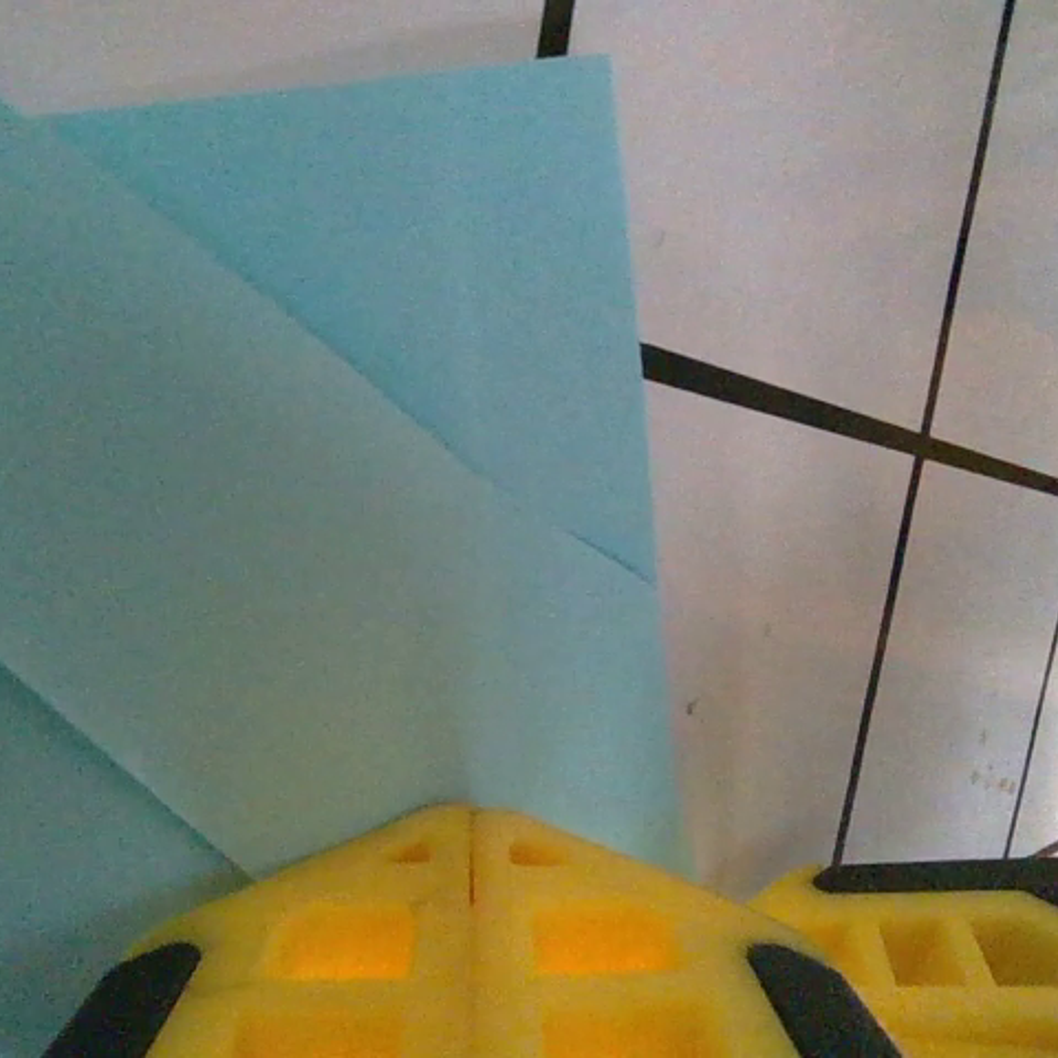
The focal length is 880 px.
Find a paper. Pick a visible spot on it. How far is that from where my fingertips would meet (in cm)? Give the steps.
Where the fingertips would meet: at (463, 851), depth ≈ 9.4 cm
Paper: at (314, 629), depth ≈ 7.8 cm
Forward = object depth - fingertip depth = 7.8 - 9.4 = -1.6 cm
Right of the fingertips ≈ -1.3 cm
Down from the fingertips ≈ -2.6 cm
Total distance = sqrt(forward^2 + right^2 + down^2) = sqrt((-1.6)^2 + (-1.3)^2 + (-2.6)^2) = 3.3 cm
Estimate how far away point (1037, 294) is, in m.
0.172
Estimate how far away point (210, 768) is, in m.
0.074
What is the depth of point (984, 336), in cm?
15.9
